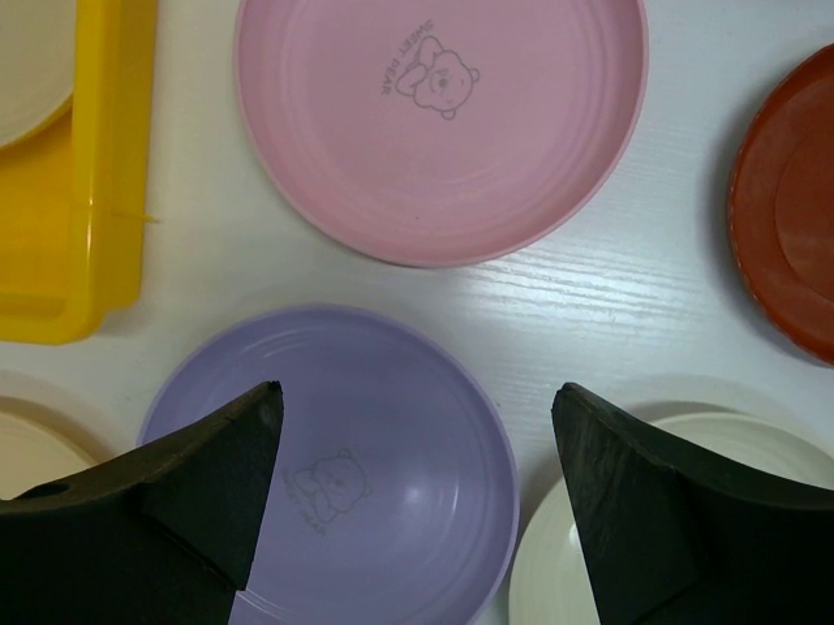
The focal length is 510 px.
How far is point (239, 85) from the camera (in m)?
0.25
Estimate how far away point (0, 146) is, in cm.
24.8
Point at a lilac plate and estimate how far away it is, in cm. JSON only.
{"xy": [340, 456], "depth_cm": 27.8}
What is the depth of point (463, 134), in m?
0.27
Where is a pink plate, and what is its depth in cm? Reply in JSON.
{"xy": [437, 117], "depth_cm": 26.7}
